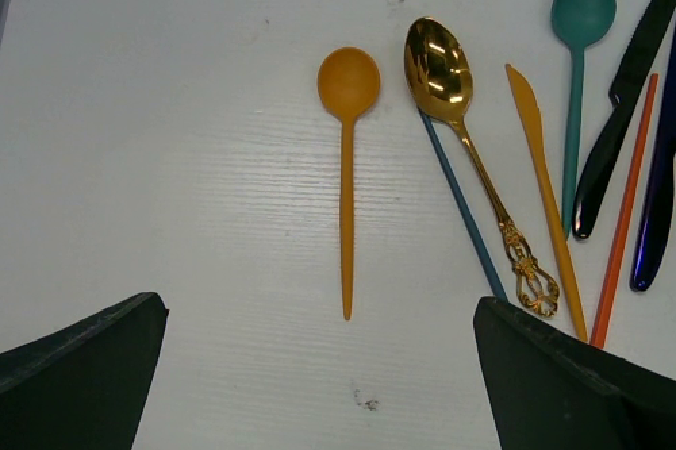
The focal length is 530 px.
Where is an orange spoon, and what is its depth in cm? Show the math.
Location: (348, 81)
Endpoints: (348, 47), (348, 318)
Size in the image = 318 - 47 = 271 px
True size ~ 17.5 cm
Depth = focal length * true size / size in the image = 530 * 17.5 / 271 = 34.2 cm
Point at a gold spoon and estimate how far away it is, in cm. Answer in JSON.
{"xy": [434, 61], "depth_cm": 33.2}
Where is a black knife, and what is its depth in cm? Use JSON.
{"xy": [628, 85], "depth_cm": 34.4}
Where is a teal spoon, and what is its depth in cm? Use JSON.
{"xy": [584, 4], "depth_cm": 34.4}
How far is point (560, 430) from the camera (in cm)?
9.3
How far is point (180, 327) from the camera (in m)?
0.337
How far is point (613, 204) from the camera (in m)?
0.335
